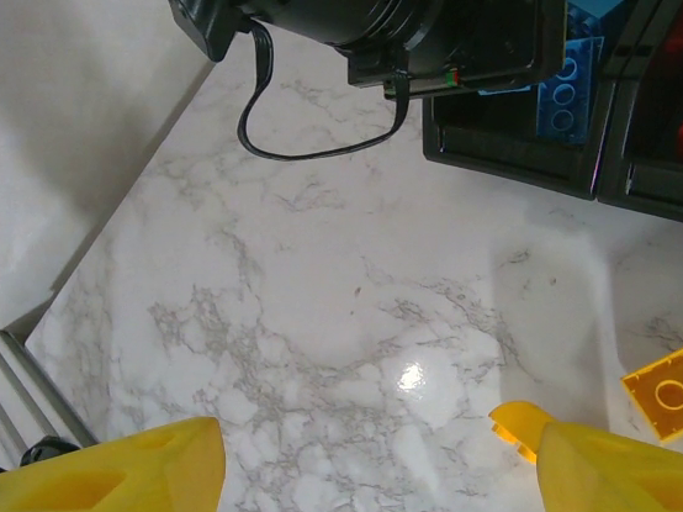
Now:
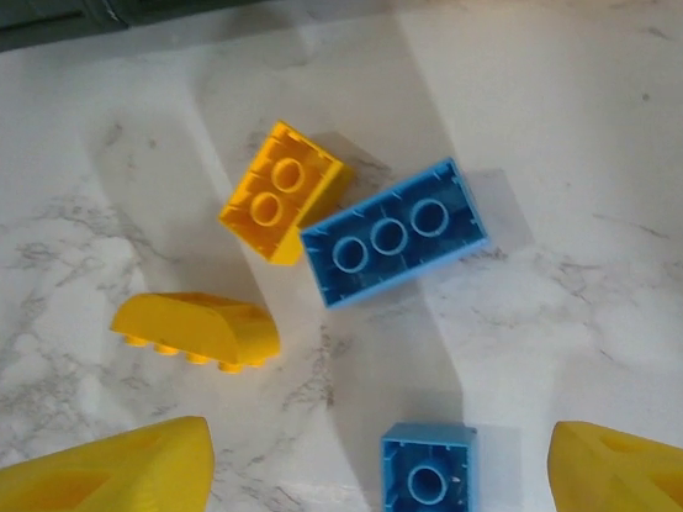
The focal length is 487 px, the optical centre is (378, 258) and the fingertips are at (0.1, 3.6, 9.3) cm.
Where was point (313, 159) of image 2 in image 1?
out of view
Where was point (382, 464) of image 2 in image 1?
out of view
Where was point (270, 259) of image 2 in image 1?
[663, 439]
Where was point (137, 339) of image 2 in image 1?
[507, 434]
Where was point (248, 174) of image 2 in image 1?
[664, 358]
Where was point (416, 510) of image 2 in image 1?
out of view
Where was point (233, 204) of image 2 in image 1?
[639, 374]
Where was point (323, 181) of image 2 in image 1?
out of view
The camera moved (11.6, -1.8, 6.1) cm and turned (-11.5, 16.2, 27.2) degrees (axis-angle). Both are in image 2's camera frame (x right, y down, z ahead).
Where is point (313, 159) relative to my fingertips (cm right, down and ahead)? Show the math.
In image 1: out of view, so can't triangulate
Estimated depth ≈ 18.7 cm
Right of the camera = (x - centre x) * depth / focal length = (313 - 378) * 18.7 / 487 = -2.5 cm
Down from the camera = (y - centre y) * depth / focal length = (159 - 258) * 18.7 / 487 = -3.8 cm
Offset = (right, down, depth) - fingertips = (-2.5, -3.8, 18.7) - (0.1, 3.6, 9.3) = (-2.6, -7.4, 9.4) cm
If I closed now, would that point be between the fingertips? no
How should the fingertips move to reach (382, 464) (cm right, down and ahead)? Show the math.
In image 1: out of view, so can't triangulate
Estimated depth ≈ 16.7 cm
Right of the camera = (x - centre x) * depth / focal length = (382 - 378) * 16.7 / 487 = 0.1 cm
Down from the camera = (y - centre y) * depth / focal length = (464 - 258) * 16.7 / 487 = 7.1 cm
Offset = (right, down, depth) - fingertips = (0.1, 7.1, 16.7) - (0.1, 3.6, 9.3) = (0.0, 3.5, 7.4) cm
If I closed now, would that point be between the fingertips? no
